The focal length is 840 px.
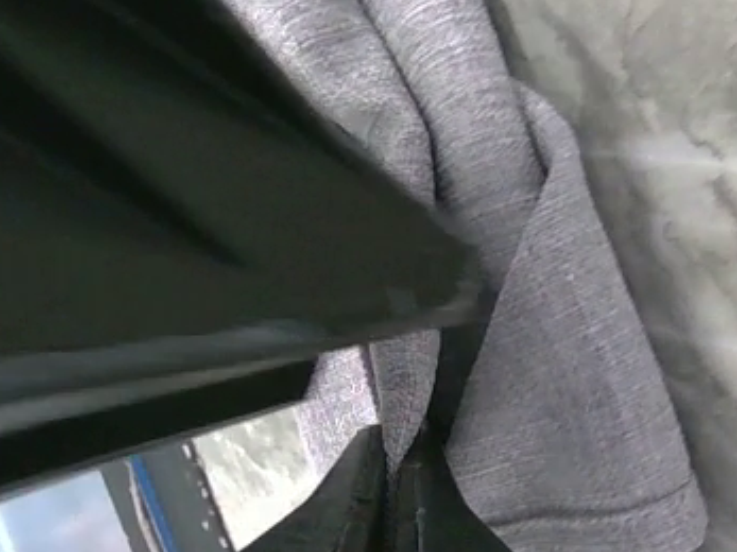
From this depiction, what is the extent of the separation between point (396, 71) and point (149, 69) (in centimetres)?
6.6

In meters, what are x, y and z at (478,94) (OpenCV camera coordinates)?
(0.018, -0.030, 0.139)

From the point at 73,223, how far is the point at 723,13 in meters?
0.09

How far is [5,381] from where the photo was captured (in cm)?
6.8

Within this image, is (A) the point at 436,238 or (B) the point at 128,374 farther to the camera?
(A) the point at 436,238

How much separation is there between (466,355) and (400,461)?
0.089 ft

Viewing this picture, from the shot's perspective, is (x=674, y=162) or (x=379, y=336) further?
(x=674, y=162)

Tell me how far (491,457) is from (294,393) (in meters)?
0.04

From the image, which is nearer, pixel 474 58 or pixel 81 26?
pixel 81 26

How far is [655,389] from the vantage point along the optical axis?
0.420ft

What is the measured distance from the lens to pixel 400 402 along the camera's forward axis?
13.7cm

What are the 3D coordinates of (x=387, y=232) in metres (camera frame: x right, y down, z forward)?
(0.002, -0.005, 0.104)

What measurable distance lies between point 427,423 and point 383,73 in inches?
2.42

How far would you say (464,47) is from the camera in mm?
141

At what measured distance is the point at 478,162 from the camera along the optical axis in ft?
0.46

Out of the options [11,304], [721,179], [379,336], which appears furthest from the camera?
[721,179]

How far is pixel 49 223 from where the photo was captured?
0.08 meters

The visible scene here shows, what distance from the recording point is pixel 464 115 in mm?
140

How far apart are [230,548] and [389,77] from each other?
0.23 metres

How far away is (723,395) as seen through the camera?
0.13 metres

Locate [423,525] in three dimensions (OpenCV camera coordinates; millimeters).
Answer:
(7, 29, 96)

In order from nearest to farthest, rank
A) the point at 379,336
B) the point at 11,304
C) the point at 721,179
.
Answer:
1. the point at 11,304
2. the point at 379,336
3. the point at 721,179

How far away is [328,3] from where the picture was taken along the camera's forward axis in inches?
6.01
